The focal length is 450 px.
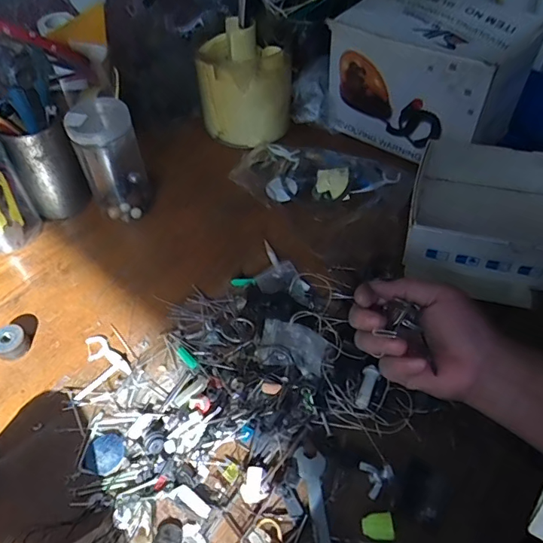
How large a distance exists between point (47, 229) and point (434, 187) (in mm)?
462

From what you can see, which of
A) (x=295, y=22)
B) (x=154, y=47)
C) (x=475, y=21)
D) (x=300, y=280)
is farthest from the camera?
(x=154, y=47)

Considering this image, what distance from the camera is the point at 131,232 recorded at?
0.524m

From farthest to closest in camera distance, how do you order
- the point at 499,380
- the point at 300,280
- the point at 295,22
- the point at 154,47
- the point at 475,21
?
1. the point at 154,47
2. the point at 295,22
3. the point at 475,21
4. the point at 300,280
5. the point at 499,380

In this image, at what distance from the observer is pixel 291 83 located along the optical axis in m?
0.606

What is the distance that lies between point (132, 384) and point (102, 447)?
0.056 m

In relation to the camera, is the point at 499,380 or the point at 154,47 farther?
the point at 154,47

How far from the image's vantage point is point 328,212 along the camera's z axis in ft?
1.712

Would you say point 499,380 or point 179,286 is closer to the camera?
point 499,380

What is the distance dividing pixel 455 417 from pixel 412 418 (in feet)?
0.112

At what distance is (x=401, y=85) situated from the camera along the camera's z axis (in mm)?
513

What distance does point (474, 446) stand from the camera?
0.349m

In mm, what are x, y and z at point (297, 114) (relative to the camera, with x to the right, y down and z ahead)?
(35, -215, 618)

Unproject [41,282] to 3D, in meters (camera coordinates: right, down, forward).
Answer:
(-0.240, 0.012, 0.472)

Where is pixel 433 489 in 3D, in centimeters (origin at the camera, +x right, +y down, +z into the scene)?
(11.5, 15.5, 32.5)

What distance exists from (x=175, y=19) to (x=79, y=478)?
0.626 meters

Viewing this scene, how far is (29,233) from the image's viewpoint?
0.519m

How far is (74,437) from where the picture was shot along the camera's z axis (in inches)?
14.33

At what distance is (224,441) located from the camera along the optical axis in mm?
360

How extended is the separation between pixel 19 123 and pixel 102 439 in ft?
1.120

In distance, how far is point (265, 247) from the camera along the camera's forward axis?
19.41 inches

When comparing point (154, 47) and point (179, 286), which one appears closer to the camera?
point (179, 286)

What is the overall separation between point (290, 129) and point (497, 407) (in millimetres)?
437
